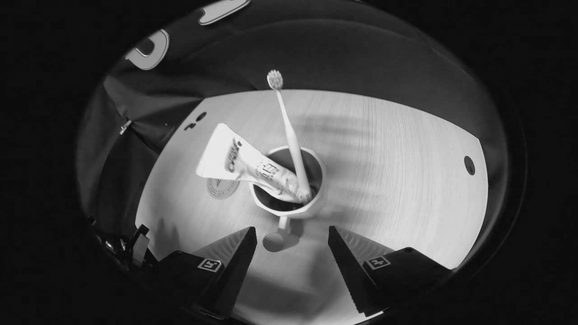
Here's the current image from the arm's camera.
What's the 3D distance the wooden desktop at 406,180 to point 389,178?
3.4 cm

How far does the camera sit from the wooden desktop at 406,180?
18.3 cm

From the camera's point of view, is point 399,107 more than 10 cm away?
Yep

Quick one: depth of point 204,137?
38.1 cm

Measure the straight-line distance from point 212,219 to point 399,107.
51.1 cm

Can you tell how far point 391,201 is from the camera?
17.9 cm

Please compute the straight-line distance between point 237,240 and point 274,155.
11.0 cm

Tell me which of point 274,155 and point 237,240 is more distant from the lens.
Point 274,155

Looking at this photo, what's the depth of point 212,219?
24.8 cm

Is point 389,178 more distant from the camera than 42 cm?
Nope

